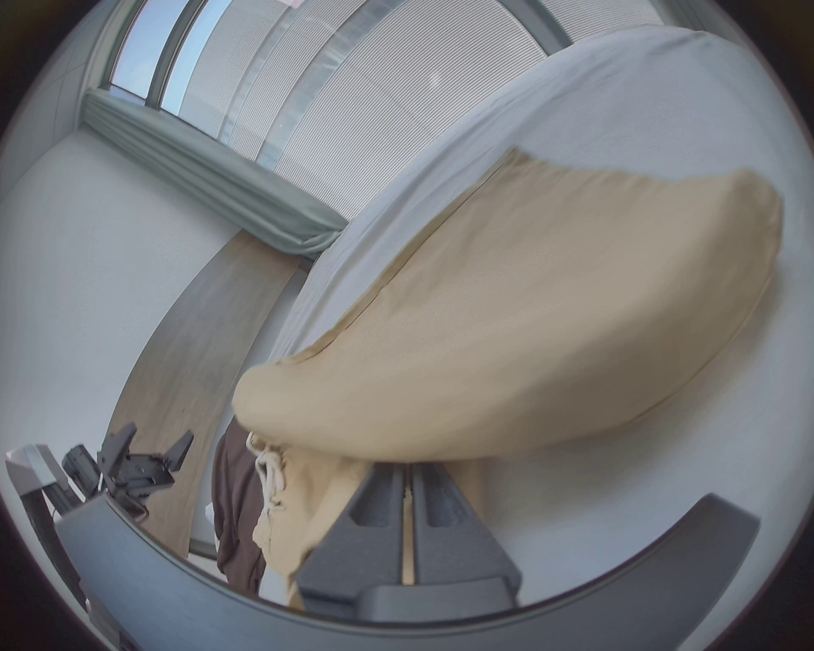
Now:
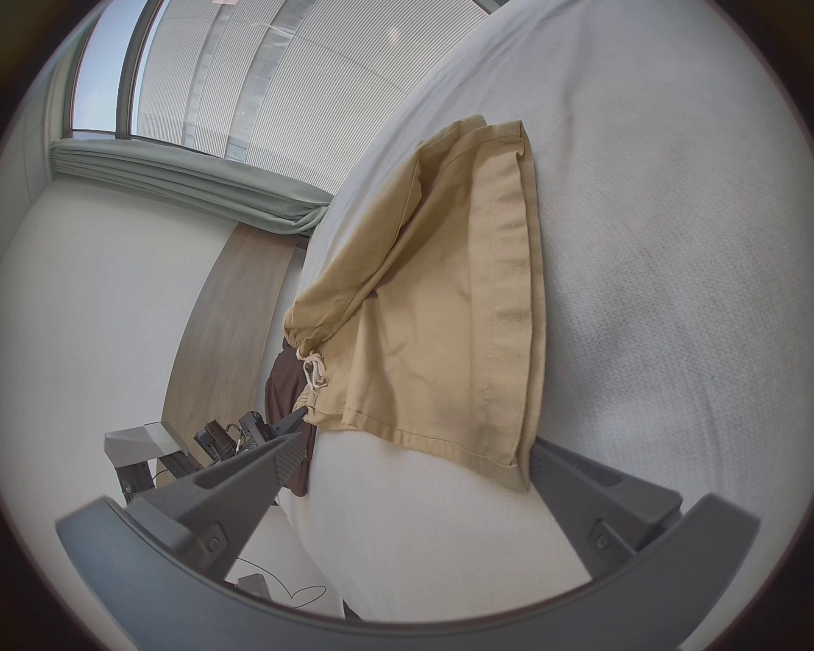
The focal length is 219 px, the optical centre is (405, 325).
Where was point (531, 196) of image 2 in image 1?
moved
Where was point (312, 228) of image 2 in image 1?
[318, 252]
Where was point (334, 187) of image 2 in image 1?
[352, 213]
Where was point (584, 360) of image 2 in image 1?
moved
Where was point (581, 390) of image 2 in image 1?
moved
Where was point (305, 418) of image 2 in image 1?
[254, 543]
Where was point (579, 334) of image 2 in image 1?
moved
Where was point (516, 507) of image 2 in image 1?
out of view
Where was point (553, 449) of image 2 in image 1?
on the gripper
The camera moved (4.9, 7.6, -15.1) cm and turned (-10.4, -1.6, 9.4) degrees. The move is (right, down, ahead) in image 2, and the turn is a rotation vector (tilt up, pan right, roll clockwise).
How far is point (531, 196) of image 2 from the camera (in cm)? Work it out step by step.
In image 1: it moved, so can't triangulate
Depth ~ 11.5 cm
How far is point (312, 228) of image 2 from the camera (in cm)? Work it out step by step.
In image 1: (318, 252)
Lens distortion: too large to triangulate
Depth ~ 119.1 cm
